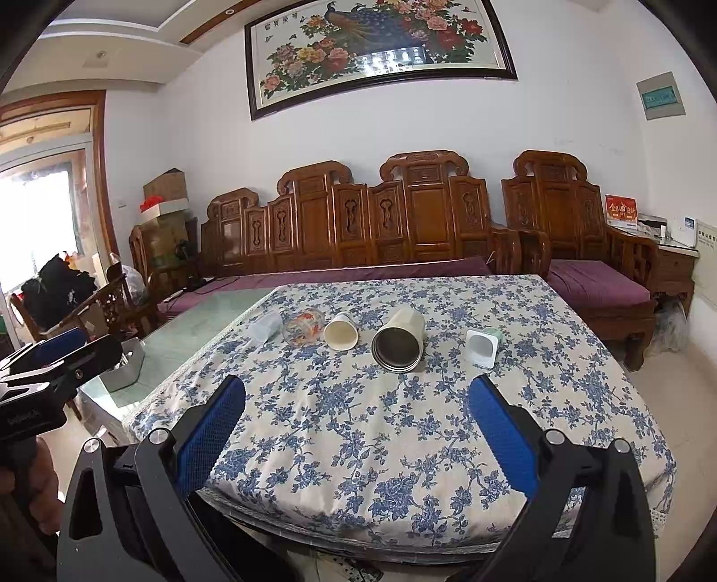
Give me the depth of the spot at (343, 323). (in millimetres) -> 576 mm
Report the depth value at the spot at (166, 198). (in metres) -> 1.761 m
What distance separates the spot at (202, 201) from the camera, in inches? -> 77.1 in
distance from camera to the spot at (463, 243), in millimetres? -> 1452 mm
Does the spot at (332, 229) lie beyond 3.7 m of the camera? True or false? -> false
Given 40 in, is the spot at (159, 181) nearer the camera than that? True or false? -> false
